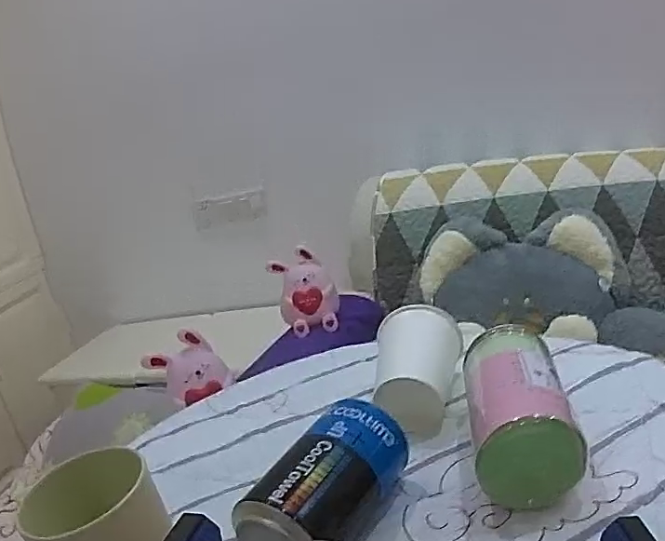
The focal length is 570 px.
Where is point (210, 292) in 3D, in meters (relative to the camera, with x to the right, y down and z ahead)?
(-0.372, 0.061, 1.730)

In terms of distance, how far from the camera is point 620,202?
99.7 centimetres

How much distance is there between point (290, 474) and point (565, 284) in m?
0.756

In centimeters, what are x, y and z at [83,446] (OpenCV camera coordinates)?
(-59.8, 38.4, 121.8)

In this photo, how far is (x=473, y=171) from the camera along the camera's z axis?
3.928ft

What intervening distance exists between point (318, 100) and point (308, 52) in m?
0.123

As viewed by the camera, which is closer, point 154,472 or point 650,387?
point 650,387

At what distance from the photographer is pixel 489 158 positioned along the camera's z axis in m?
1.248

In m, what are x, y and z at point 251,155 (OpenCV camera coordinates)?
(-0.217, -0.307, 1.502)

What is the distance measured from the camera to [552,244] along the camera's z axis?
0.970 metres

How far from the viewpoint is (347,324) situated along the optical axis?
1086 millimetres

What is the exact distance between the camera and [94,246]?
1865 mm

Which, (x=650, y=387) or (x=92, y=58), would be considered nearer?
(x=650, y=387)

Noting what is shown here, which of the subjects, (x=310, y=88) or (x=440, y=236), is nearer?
(x=440, y=236)

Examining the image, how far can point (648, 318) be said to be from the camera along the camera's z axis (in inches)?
32.48

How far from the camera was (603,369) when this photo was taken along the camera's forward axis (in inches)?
16.72

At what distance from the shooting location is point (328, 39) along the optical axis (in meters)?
1.304

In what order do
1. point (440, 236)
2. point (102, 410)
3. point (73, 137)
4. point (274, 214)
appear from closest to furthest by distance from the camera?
point (440, 236)
point (102, 410)
point (274, 214)
point (73, 137)

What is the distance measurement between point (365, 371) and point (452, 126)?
0.870 meters

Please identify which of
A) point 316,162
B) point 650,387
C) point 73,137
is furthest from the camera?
point 73,137

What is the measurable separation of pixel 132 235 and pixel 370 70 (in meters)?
0.931

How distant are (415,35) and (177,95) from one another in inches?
26.99

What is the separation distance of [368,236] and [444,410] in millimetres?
851
